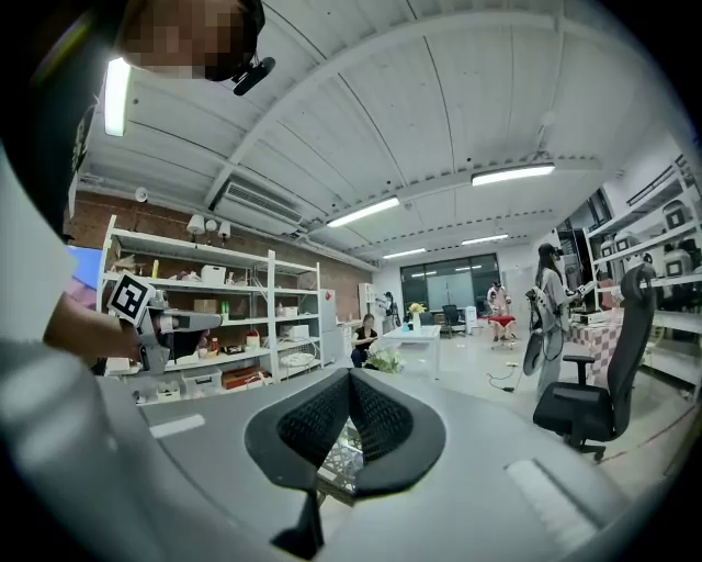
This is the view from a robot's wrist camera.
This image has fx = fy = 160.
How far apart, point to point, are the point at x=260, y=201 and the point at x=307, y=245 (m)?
Around 1.51 meters.
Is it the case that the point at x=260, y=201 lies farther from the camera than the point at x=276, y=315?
no
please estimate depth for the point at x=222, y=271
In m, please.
I'd say 1.74 meters.
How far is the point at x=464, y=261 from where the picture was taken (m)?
Maybe 4.72 meters.
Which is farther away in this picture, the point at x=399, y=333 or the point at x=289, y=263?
The point at x=289, y=263.
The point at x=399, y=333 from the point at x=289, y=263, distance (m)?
Roughly 1.96 meters in a straight line.
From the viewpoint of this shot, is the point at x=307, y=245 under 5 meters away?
yes
